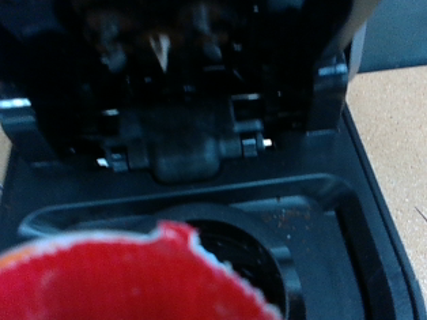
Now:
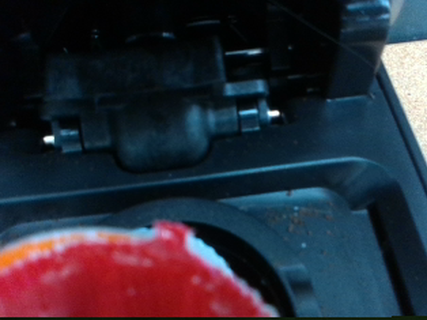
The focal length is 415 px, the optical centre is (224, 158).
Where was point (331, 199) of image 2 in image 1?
[309, 204]
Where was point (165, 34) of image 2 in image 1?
[189, 88]
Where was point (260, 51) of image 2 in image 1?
[257, 96]
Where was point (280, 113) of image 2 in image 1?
[272, 142]
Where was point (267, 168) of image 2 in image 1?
[262, 182]
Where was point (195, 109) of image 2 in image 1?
[211, 140]
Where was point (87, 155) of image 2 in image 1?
[132, 173]
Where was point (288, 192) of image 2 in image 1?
[278, 199]
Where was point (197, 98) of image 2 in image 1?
[213, 132]
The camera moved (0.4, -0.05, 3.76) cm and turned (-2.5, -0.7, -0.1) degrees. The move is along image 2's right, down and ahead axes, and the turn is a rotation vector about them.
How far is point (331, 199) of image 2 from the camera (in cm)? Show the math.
Match in image 1: (309, 204)
Lens distortion: small
With the camera's turn undone = (309, 204) rotated by (2.5, 0.7, 0.1) degrees = (314, 186)
Disparity in x = 314 − 331 = -17 px
Pixels from centre = 314 − 224 = 90 px
Depth = (focal length × move right − pixels from centre × move ahead) / disparity = (415 × 0.4 − 90 × 3.76) / (-17) = (166 − 338.4) / (-17) = -172.4 / (-17) = 10.1 cm
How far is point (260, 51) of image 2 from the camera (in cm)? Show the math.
Match in image 1: (257, 96)
Lens distortion: small
With the camera's turn undone = (257, 96) rotated by (2.5, 0.7, 0.1) degrees = (263, 77)
Disparity in y = 77 − 51 = 26 px
Pixels from centre = 77 − 158 = -81 px
Depth = (focal length × move down − pixels from centre × move ahead) / disparity = (415 × (-0.05) − (-81) × 3.76) / 26 = (-20.75 − (-304.56)) / 26 = 283.81 / 26 = 10.9 cm
